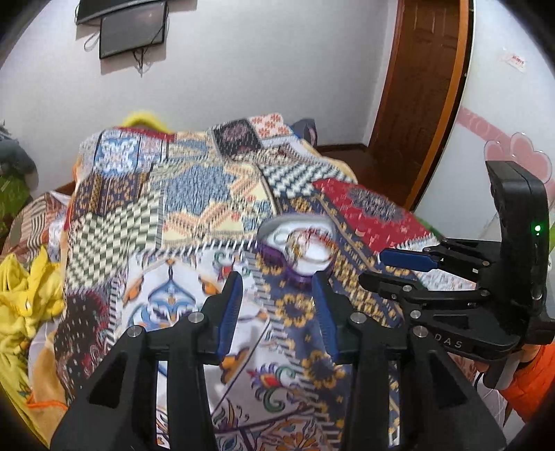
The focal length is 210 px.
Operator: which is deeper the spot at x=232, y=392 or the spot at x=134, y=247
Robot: The spot at x=134, y=247, it's more distant.
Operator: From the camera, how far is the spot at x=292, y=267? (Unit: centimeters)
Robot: About 22.2 cm from the camera.
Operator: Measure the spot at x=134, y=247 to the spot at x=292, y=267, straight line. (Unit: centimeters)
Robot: Around 19.8 cm.
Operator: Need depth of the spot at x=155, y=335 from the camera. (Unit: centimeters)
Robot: Around 6.7 cm.
